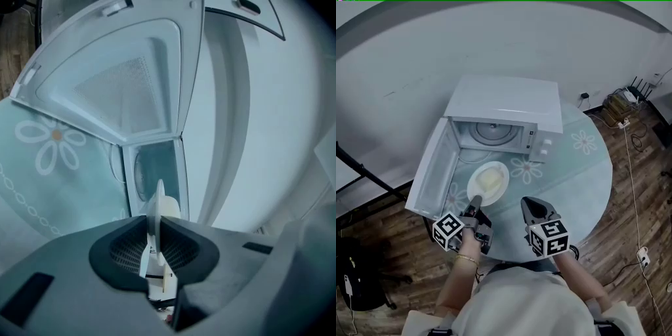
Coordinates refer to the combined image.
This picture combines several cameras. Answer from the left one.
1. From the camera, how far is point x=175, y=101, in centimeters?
15.8 cm
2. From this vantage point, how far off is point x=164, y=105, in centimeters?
17.1 cm
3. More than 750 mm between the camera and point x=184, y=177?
No
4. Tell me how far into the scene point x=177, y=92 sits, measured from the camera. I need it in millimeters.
134 mm
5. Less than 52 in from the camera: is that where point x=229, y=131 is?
Yes
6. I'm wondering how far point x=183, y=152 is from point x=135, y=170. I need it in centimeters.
20.7 cm
